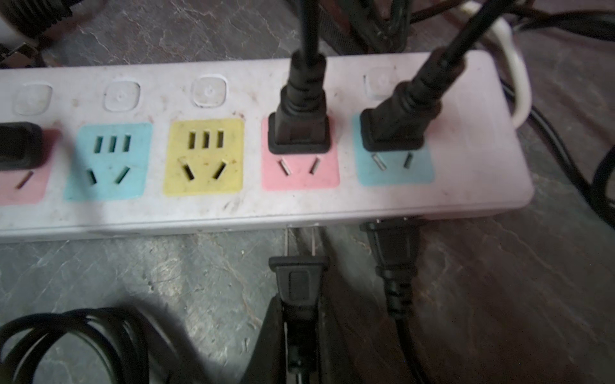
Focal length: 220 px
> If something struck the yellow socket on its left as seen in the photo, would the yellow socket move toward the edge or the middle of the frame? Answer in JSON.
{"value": "the middle"}
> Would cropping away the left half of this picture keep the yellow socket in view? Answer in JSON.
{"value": "no"}
